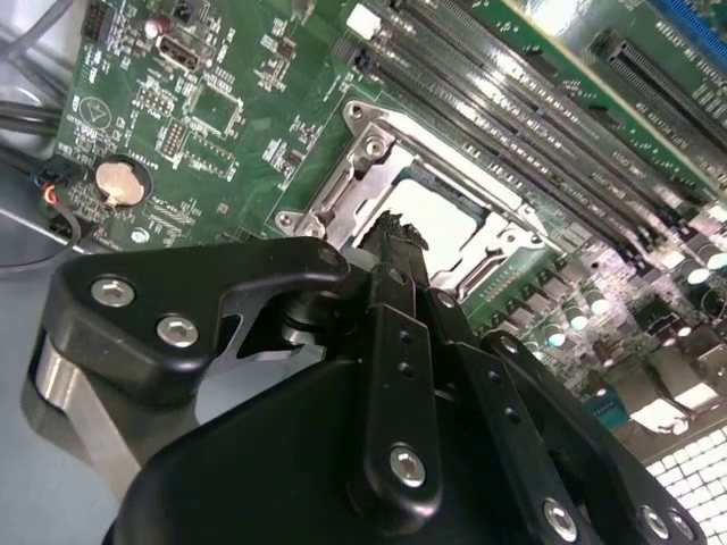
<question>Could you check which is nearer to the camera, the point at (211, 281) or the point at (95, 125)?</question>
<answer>point at (211, 281)</answer>
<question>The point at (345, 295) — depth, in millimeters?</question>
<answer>114</answer>
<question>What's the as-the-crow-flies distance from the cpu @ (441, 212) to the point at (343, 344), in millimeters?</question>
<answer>93</answer>
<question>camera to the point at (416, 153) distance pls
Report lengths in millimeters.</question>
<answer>172</answer>
